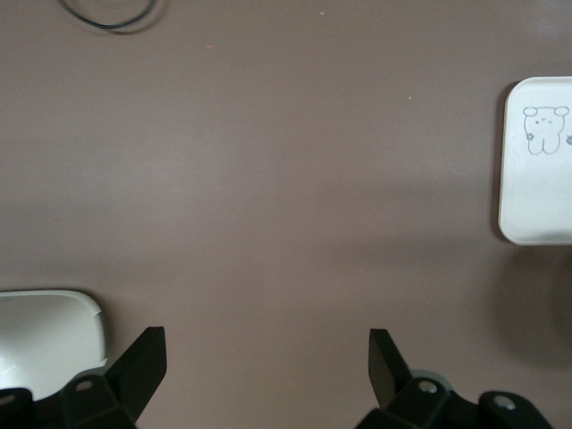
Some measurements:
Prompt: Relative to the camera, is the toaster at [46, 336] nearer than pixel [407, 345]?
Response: yes

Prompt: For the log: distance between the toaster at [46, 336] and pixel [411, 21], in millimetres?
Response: Best guess: 612 millimetres.

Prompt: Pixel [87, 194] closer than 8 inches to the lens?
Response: no

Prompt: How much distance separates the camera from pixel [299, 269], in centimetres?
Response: Roughly 49.1 centimetres.

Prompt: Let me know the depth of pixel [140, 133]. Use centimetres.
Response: About 47.2 centimetres from the camera.

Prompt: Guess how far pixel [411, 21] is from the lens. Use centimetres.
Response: I'd estimate 45.4 centimetres.

